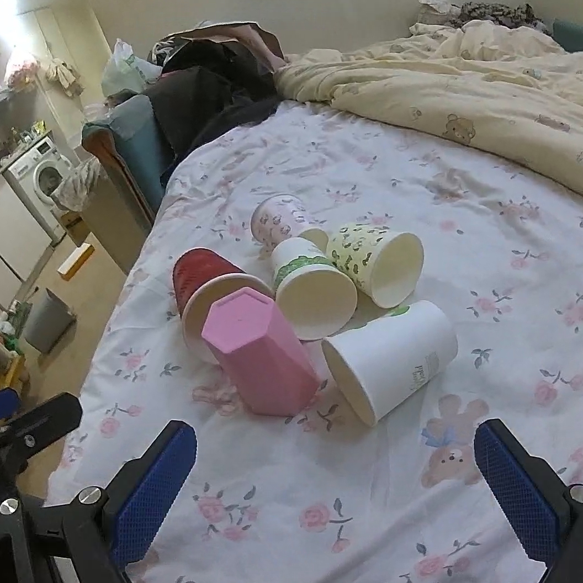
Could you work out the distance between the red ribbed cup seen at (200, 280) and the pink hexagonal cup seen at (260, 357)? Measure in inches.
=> Somewhere around 4 inches.
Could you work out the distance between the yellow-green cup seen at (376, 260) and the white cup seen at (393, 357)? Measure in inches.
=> Somewhere around 4 inches.
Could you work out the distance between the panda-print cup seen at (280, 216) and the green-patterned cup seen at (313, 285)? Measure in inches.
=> Somewhere around 5 inches.
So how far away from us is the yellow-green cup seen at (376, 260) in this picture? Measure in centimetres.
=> Close to 27 centimetres.
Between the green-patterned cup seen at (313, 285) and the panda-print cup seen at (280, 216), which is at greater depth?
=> The panda-print cup.
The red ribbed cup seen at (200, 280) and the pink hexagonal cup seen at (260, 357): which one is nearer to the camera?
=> The pink hexagonal cup is the nearer one.
